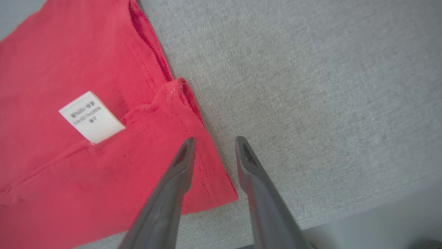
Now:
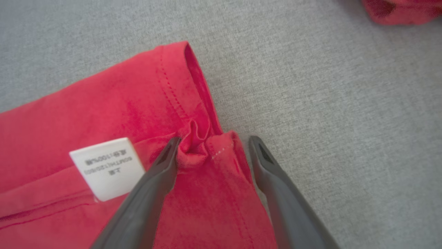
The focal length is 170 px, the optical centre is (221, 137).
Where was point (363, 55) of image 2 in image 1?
out of view
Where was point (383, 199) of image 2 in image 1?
[308, 66]
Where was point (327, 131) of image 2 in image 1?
[254, 20]
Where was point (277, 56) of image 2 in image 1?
out of view
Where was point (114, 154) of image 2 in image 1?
moved
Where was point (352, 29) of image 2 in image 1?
out of view
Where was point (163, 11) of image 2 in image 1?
out of view
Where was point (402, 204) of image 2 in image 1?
[328, 68]
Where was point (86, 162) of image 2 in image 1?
moved
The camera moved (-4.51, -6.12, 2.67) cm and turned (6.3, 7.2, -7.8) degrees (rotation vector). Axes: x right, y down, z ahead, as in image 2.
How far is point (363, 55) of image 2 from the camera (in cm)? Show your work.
In image 1: out of view, so can't triangulate
Estimated depth ≈ 10.6 cm
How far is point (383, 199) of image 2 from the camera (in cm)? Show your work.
In image 1: (308, 66)
Lens distortion: too large to triangulate
Estimated depth ≈ 9.3 cm
